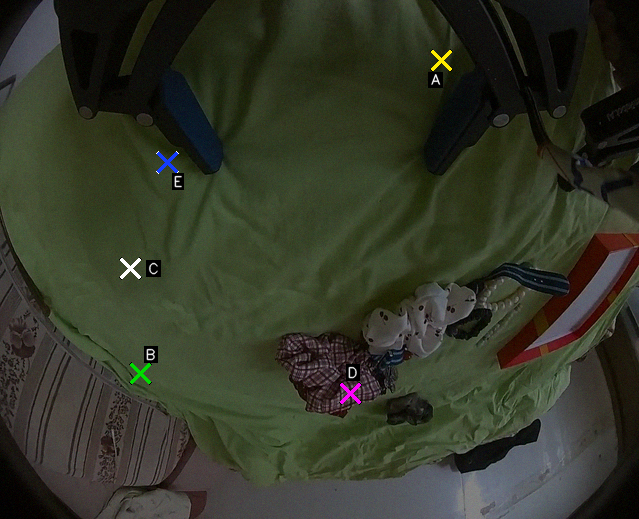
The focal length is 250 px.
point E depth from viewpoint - 92 millimetres.
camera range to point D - 179 millimetres.
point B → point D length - 368 millimetres.
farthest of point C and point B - Point B.
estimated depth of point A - 68 millimetres.
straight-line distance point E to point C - 98 millimetres.
